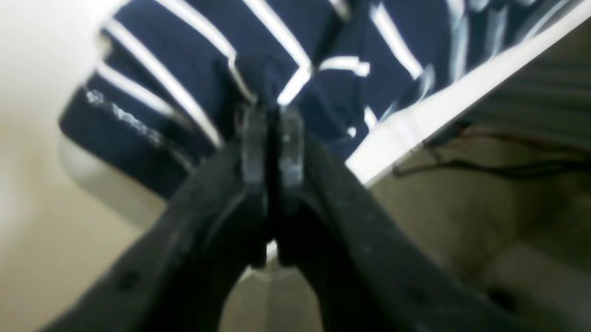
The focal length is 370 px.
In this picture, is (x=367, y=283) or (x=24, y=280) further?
(x=24, y=280)

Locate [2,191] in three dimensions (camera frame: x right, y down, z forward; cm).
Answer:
(-12.9, 1.1, 15.5)

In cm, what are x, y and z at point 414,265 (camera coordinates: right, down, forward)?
(2.0, 1.7, 6.4)

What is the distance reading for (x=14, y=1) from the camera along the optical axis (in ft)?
0.46

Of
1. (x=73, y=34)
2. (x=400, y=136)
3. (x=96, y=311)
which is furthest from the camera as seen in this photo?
(x=400, y=136)

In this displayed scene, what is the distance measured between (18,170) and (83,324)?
0.14m

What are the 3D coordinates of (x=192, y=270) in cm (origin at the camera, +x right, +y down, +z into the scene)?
(-2.0, 2.0, 7.0)

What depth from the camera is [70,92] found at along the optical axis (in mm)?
155

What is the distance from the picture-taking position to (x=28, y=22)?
0.14 metres

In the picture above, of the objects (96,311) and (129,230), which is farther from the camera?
(129,230)

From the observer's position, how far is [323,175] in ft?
0.29

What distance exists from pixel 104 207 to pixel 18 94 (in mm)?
61

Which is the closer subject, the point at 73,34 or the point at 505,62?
the point at 73,34

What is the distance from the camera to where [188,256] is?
2.70 inches

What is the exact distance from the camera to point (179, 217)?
75 mm

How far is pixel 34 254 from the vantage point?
0.17 meters

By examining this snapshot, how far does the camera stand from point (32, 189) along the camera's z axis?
0.16m

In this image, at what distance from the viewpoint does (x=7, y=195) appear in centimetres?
15.7

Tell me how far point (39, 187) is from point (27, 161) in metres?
0.01

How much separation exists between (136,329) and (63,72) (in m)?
0.14

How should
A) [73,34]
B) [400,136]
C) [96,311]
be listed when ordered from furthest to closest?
[400,136], [73,34], [96,311]
